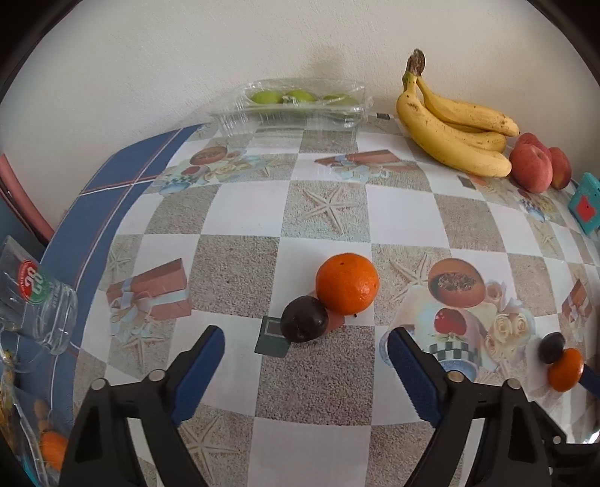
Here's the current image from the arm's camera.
Can you tell if pixel (186, 391) is closer to the camera than pixel (334, 199)? Yes or no?
Yes

Can you tell if pixel (177, 336) is closer to the camera than pixel (315, 209)? Yes or no?
Yes

Can you tell if pixel (128, 226) is closer to the camera than pixel (369, 246)? Yes or no?
No

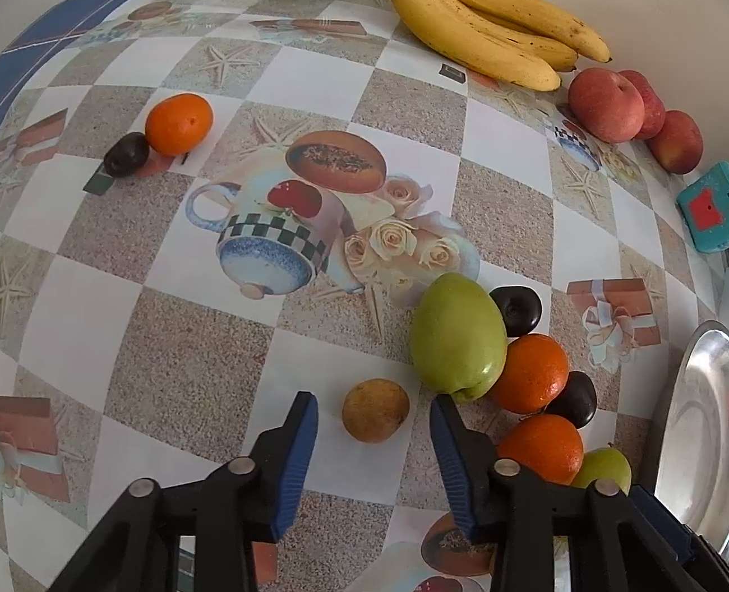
Can you tell if pixel (569, 123) is closer to the camera than pixel (458, 171)? Yes or no?
No

Can you tell if pixel (407, 244) is closer to the camera than pixel (279, 584)? Yes or no?
No

Can you tell if pixel (586, 499) is closer to the camera than pixel (109, 152)? Yes or no?
Yes

